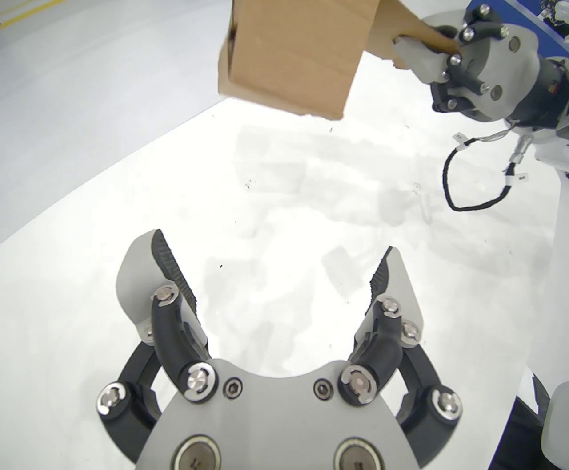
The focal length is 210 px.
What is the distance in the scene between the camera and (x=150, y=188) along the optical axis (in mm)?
260

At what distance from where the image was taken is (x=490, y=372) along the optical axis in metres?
0.254

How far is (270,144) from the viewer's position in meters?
0.313

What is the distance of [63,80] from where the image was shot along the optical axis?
1.111 m

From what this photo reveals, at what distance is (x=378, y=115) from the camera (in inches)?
14.85

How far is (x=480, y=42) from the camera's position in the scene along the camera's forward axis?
15.1 centimetres

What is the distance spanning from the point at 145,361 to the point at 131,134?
4.439 ft

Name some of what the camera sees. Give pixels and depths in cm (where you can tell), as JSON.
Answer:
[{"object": "carton", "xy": [293, 54], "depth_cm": 11.3}, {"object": "black cable", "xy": [446, 179]}]

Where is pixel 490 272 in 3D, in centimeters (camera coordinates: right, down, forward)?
(32.8, 4.9, 30.6)

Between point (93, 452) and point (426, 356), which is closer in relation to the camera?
point (426, 356)

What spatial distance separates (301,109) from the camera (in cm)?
13.2

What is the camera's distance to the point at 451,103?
17.1 centimetres

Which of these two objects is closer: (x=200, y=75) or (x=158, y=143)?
(x=158, y=143)

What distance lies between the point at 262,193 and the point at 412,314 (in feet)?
0.762

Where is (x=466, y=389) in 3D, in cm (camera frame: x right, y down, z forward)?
(23.6, 18.5, 24.2)

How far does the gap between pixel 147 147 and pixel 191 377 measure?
31.1cm

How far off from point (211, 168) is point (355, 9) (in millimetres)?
221

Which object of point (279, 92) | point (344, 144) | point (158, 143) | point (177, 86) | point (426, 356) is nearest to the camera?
point (426, 356)
